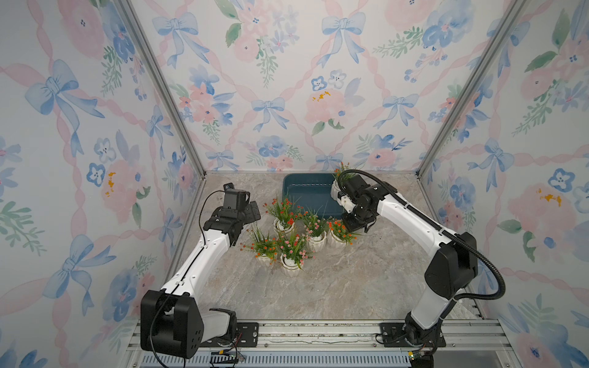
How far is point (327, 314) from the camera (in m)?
0.801
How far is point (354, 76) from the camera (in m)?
0.895
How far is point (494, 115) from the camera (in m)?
0.812
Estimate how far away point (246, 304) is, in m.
0.820
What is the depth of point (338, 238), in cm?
81.9
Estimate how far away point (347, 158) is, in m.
1.214
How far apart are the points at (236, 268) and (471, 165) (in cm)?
102.3
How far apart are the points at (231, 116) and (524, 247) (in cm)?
115.0
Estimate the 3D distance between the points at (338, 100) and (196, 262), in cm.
82.3
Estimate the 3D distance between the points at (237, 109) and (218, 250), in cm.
68.7
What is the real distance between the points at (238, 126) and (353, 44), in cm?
57.4
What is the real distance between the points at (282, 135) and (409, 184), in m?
0.694
